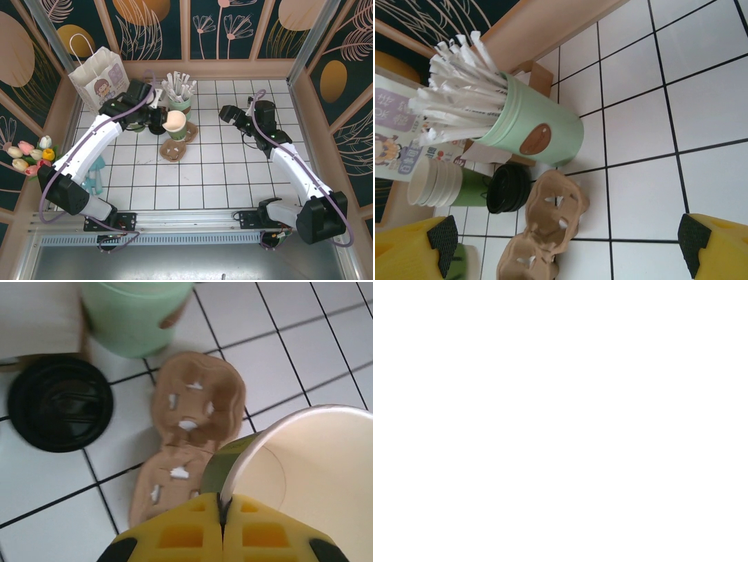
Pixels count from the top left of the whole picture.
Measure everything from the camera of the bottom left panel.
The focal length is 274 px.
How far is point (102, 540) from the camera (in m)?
0.288
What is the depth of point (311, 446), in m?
0.136
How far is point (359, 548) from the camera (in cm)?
12.8
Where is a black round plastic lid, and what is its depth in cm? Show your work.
Location: (60, 402)
Endpoints: (25, 440), (95, 367)
Apparent size = sqrt((95 - 25)**2 + (440 - 367)**2) = 101 px
True size ~ 9.4 cm
Depth = focal length * true size / apparent size = 274 * 9.4 / 101 = 25.5 cm
